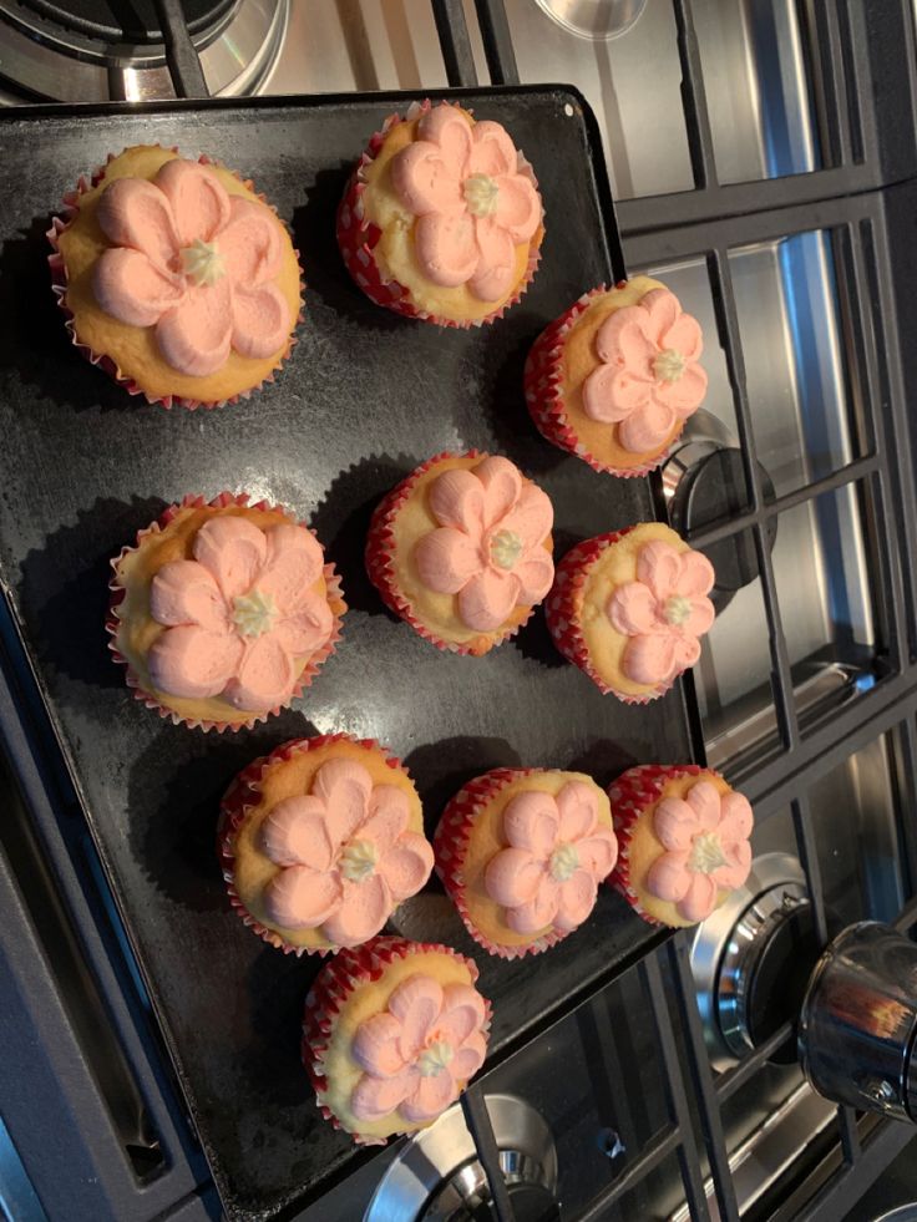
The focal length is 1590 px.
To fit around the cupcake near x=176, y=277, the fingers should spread 7 centimetres.
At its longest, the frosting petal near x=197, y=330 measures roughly 3 centimetres.
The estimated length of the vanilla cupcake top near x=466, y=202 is 6 centimetres.
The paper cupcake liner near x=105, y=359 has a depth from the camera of 41 centimetres.
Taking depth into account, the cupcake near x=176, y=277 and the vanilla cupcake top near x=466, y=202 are 10 centimetres apart.
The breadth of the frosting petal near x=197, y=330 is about 2 centimetres.
